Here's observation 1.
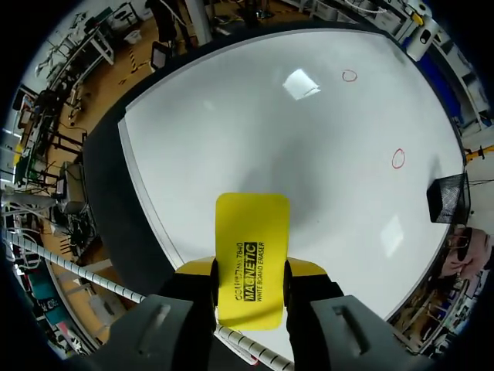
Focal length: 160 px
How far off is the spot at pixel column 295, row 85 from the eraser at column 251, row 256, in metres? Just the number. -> 0.220
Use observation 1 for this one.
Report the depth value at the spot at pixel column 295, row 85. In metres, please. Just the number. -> 0.190
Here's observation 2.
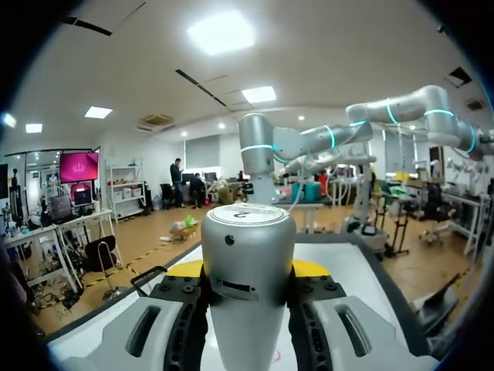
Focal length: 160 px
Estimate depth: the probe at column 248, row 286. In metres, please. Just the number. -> 0.070
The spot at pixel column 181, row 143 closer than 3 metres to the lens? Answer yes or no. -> no
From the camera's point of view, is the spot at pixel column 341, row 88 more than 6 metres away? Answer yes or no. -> no
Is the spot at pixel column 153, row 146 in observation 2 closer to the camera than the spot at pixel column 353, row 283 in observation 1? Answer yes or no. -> no
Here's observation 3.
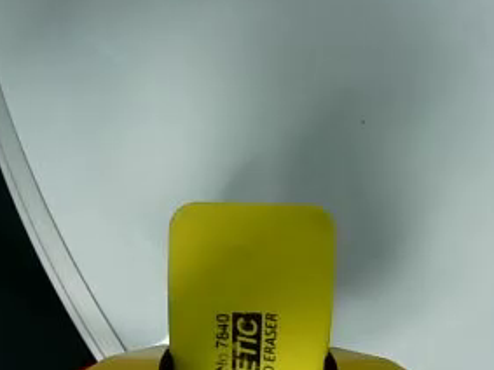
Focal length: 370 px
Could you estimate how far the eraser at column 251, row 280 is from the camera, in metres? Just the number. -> 0.096
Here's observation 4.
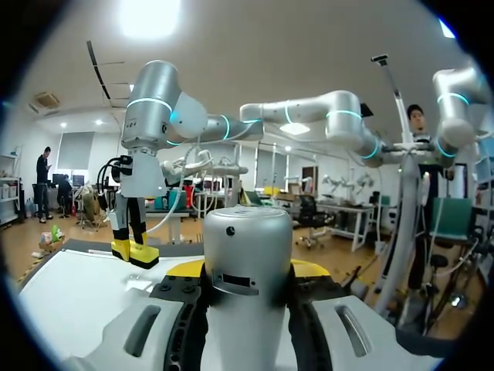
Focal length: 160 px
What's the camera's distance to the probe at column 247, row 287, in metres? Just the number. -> 0.071
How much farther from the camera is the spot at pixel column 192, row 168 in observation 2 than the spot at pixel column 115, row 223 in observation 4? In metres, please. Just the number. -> 5.159
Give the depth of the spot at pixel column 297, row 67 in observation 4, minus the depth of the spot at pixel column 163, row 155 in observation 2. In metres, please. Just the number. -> -3.273
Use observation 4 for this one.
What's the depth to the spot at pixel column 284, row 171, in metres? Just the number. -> 4.980
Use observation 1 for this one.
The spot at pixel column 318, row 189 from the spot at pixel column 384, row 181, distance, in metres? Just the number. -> 0.112
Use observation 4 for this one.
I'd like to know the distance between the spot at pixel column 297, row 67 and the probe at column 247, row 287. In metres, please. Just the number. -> 2.443
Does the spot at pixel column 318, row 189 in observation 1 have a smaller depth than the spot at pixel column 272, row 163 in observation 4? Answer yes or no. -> yes
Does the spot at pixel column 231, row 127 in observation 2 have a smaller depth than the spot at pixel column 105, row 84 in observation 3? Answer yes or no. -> no
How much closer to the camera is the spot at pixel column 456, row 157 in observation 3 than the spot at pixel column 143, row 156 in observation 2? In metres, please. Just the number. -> 4.097
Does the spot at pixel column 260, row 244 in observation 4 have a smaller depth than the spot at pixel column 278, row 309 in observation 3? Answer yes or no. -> yes
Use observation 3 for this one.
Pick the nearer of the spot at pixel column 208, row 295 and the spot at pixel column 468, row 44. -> spot at pixel column 208, row 295
